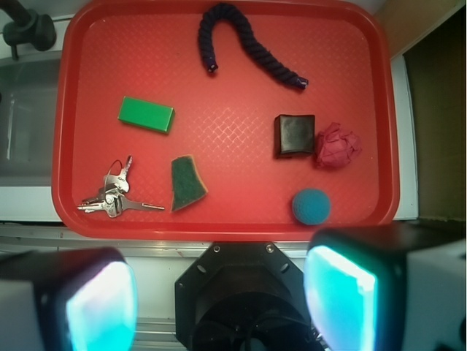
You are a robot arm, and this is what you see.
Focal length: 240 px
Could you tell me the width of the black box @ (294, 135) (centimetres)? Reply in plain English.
The span of the black box @ (294, 135) from edge to edge is 4.8 cm.
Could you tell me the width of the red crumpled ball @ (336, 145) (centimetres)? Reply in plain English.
The span of the red crumpled ball @ (336, 145) from edge to edge is 4.9 cm.
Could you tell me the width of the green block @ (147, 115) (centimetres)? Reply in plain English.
The span of the green block @ (147, 115) from edge to edge is 3.3 cm.
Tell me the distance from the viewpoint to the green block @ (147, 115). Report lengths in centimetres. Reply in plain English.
The camera is separated from the green block @ (147, 115) by 29.7 cm.
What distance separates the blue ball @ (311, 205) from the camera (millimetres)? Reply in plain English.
The distance from the camera to the blue ball @ (311, 205) is 281 mm.
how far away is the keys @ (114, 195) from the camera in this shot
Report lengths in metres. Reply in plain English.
Along the camera's viewing axis, the keys @ (114, 195) is 0.290 m out.
